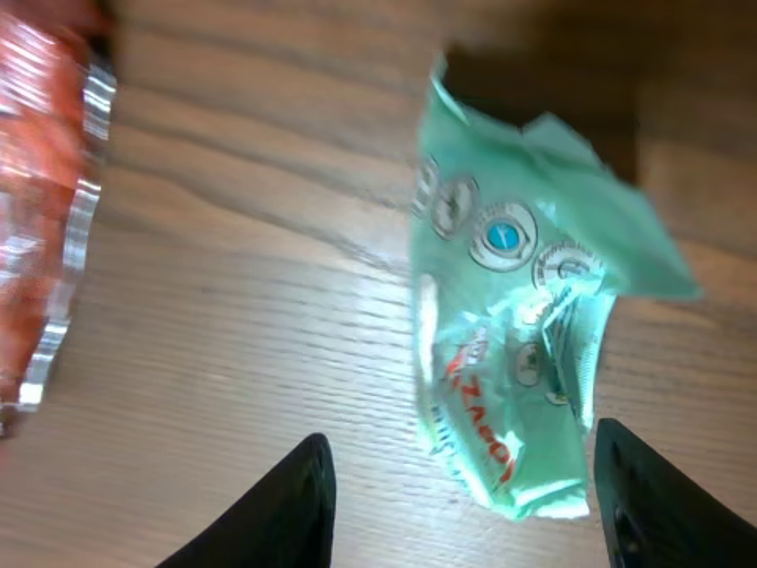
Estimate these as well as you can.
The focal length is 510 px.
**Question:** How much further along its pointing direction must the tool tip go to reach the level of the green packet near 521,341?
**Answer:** approximately 2.7 centimeters

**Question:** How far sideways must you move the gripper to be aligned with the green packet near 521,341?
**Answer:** right: 1.6 centimeters

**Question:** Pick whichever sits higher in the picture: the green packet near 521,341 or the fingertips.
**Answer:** the green packet near 521,341

